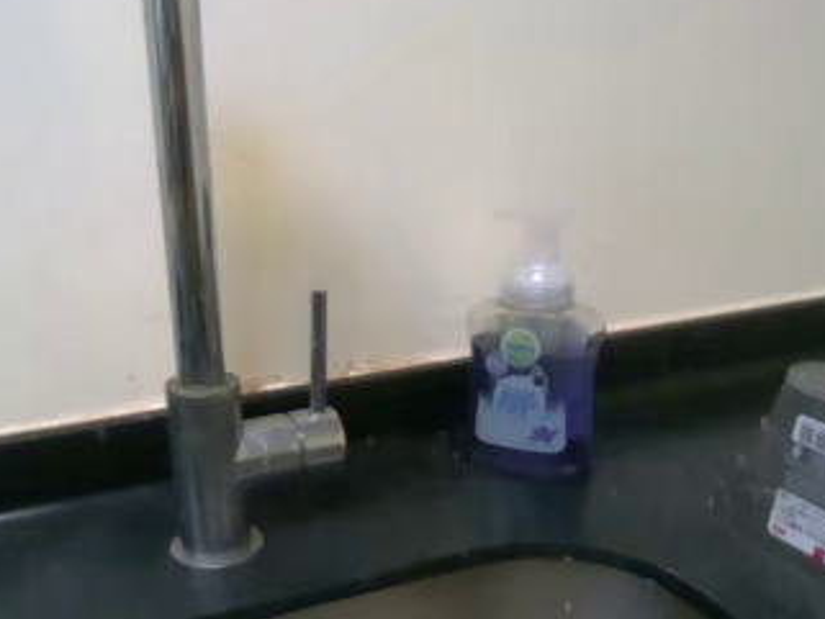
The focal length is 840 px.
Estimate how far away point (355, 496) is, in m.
0.485
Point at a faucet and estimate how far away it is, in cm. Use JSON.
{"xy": [232, 450], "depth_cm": 40.5}
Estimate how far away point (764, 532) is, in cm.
41.4
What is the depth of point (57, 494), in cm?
48.0
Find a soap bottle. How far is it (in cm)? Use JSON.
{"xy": [533, 330], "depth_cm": 48.1}
